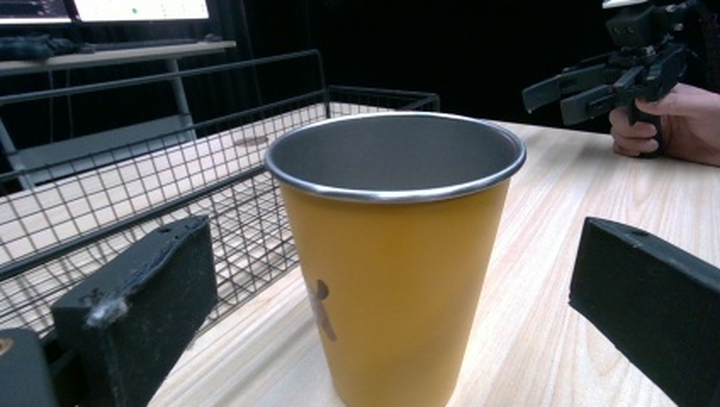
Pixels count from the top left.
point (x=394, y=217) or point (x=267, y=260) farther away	point (x=267, y=260)
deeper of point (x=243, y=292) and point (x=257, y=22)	point (x=257, y=22)
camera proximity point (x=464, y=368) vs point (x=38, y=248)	point (x=464, y=368)
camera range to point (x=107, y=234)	16 centimeters
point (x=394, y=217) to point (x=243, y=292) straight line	17 centimeters
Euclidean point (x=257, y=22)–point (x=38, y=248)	145 centimeters
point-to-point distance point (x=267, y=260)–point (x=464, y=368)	15 centimeters
